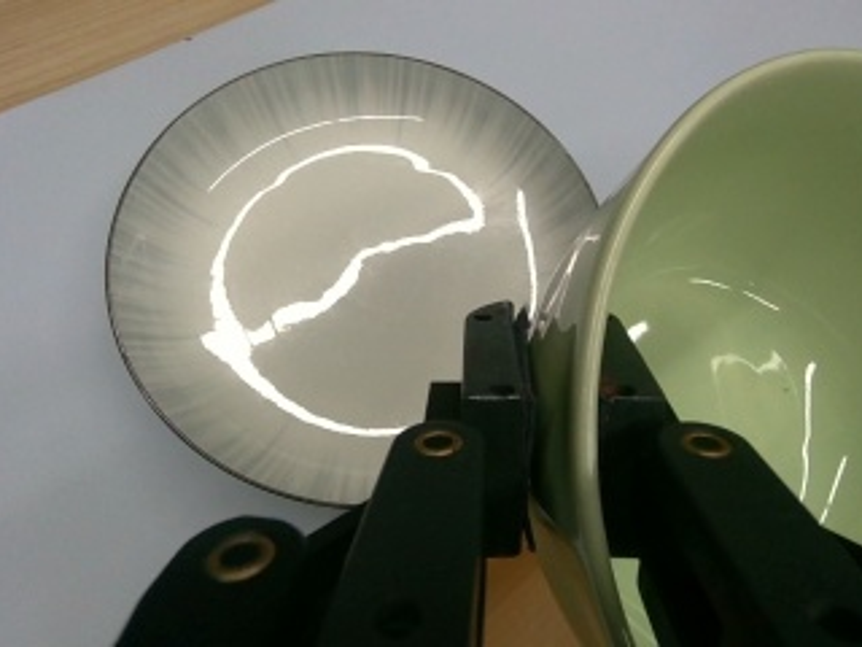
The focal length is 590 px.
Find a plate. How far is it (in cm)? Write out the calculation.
Position in the image: (359, 200)
Opposite edges: (168, 424), (473, 79)
Span in pixels = √((473 − 168)² + (424 − 79)²) = 460 px
Physical span ≈ 18.0 cm
Distance from the camera = focal length × physical span ÷ span in pixels = 590 × 18.0 ÷ 460 = 23.1 cm
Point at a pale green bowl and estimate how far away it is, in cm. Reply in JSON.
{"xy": [814, 249], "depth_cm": 15.9}
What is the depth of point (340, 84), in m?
0.24
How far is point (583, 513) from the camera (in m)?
0.07
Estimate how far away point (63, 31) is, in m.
0.27
